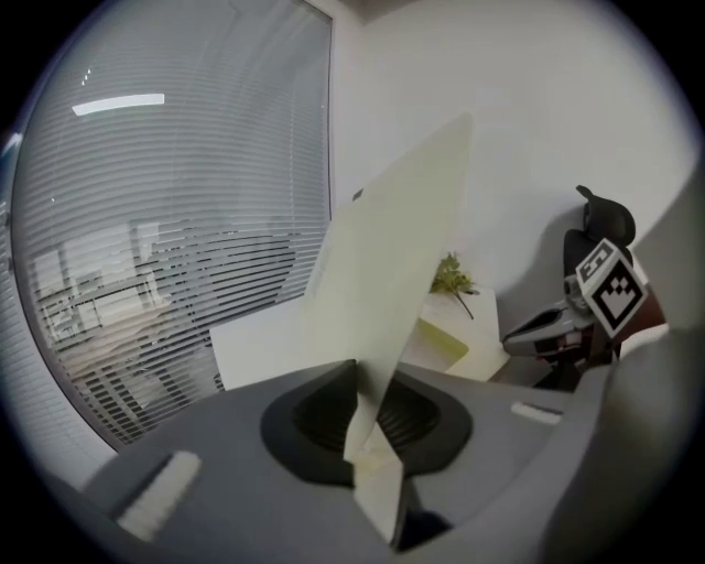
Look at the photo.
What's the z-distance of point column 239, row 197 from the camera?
15.9 in.
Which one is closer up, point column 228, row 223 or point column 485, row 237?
Point column 228, row 223.
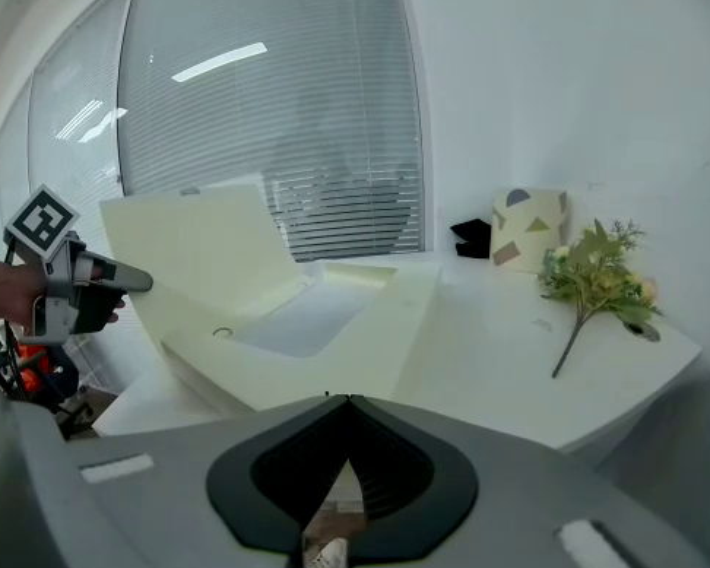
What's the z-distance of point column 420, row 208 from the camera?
24.9 in.
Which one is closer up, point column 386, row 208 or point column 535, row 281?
Point column 535, row 281.
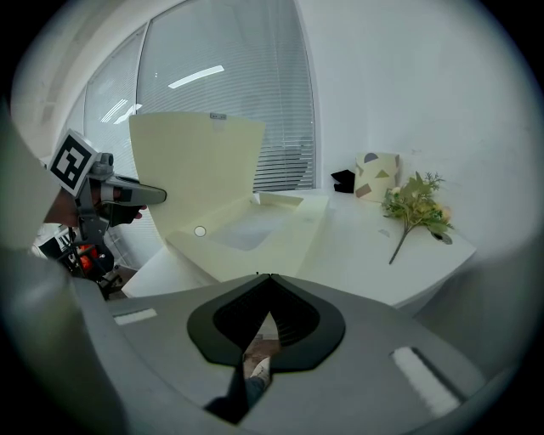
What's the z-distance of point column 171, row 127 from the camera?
5.9 in.
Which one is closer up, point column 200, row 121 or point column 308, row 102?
Point column 200, row 121.
